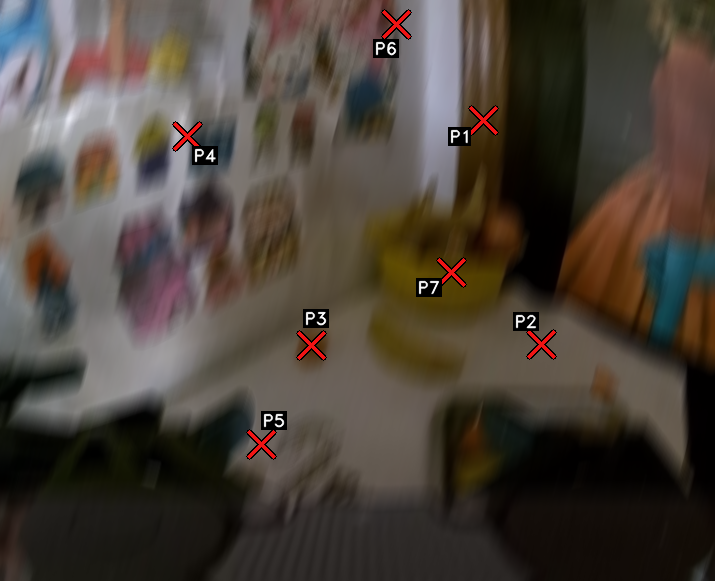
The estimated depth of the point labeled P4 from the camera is 0.269 meters.
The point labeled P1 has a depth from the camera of 0.470 meters.
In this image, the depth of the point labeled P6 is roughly 0.415 meters.
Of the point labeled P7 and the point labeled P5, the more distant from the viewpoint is the point labeled P7.
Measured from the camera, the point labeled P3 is 0.383 meters away.
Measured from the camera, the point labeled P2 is 0.410 meters away.
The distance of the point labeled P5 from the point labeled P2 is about 0.353 meters.
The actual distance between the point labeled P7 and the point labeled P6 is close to 0.377 meters.
